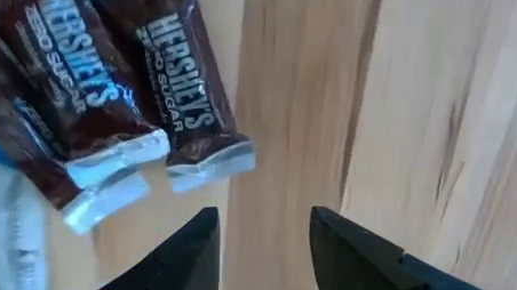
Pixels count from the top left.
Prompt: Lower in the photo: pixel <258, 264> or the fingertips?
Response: pixel <258, 264>

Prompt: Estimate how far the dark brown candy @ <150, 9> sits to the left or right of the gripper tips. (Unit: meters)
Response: left: 0.035 meters

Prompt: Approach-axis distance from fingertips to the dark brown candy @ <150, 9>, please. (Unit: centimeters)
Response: approx. 2.0 centimeters

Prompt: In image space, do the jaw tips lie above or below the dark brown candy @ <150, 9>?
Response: below

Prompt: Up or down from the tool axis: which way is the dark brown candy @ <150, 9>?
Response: up

